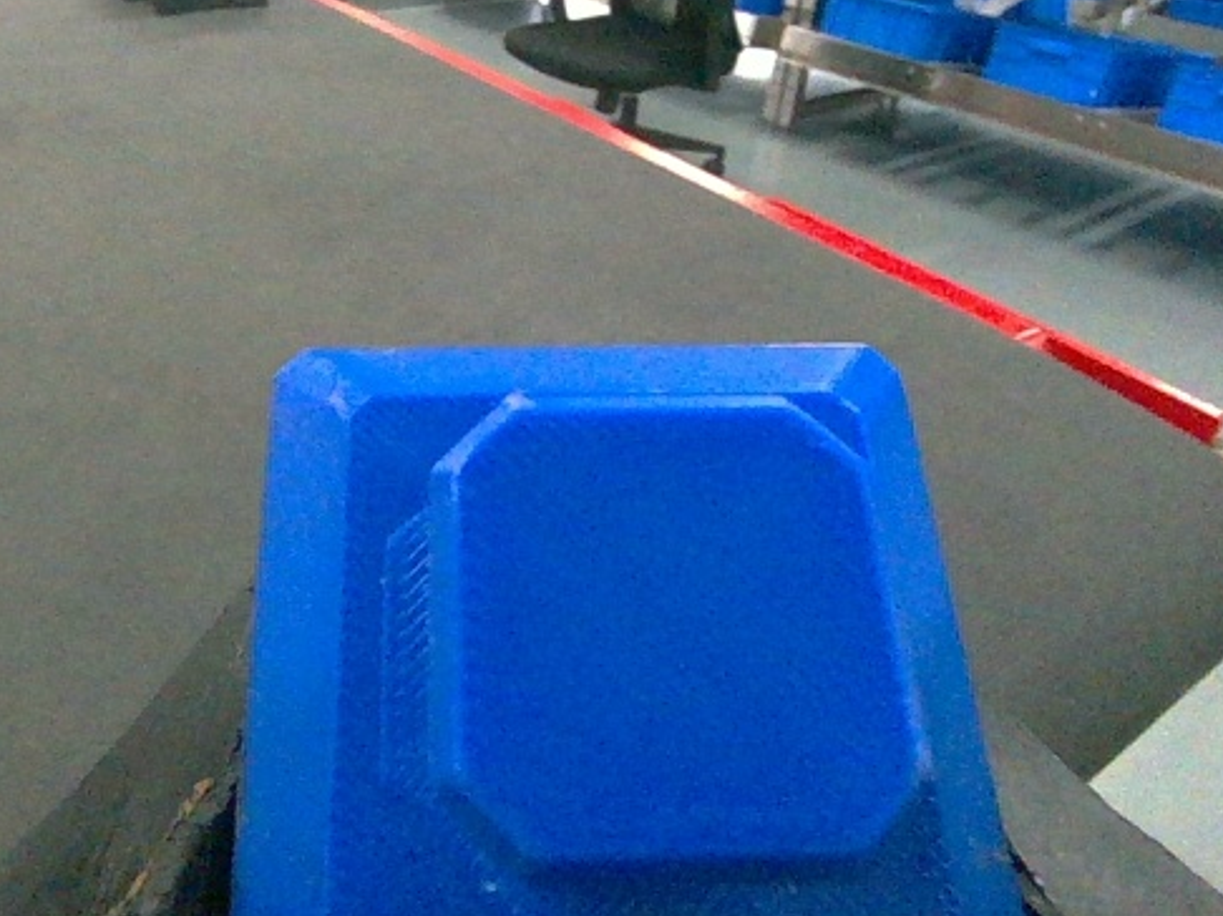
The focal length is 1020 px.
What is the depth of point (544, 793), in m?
0.060
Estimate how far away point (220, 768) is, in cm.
6.5
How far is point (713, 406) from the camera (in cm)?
6.5
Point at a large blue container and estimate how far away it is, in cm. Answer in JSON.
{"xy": [605, 647], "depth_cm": 6.2}
